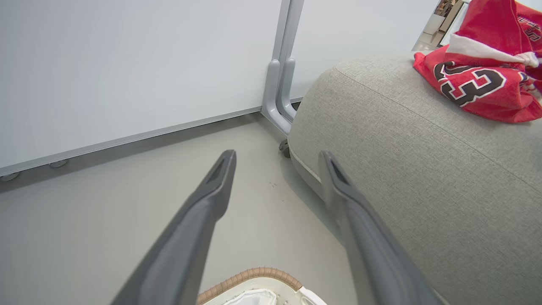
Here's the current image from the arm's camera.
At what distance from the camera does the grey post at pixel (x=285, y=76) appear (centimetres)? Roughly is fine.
67

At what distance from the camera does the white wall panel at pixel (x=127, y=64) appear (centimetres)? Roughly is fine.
39

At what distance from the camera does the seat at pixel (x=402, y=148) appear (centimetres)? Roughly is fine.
31

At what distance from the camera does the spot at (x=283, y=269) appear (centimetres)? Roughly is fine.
41

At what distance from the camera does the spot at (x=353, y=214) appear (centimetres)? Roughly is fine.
7

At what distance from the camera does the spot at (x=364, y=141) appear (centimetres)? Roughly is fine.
34

